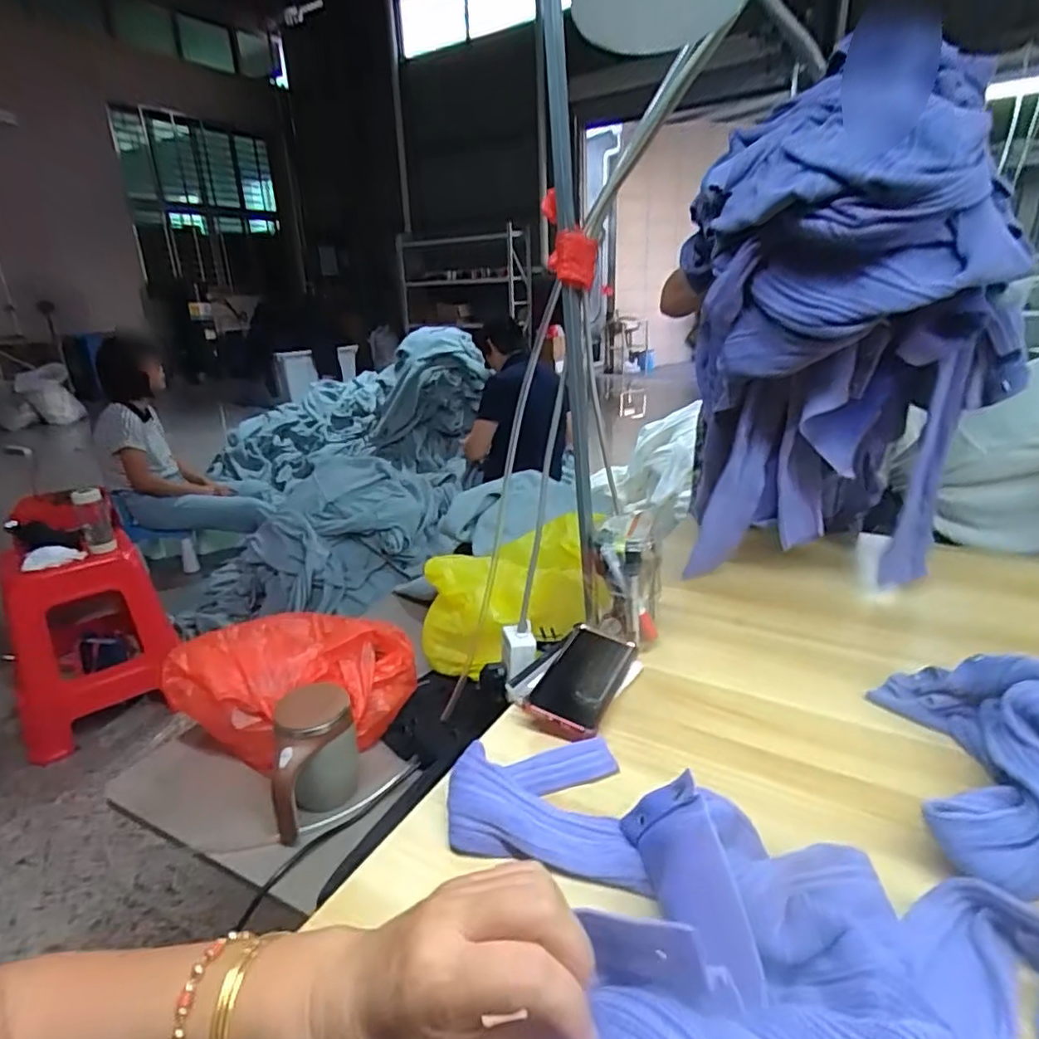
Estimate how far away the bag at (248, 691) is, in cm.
89.8
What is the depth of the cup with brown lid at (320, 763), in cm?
74.8
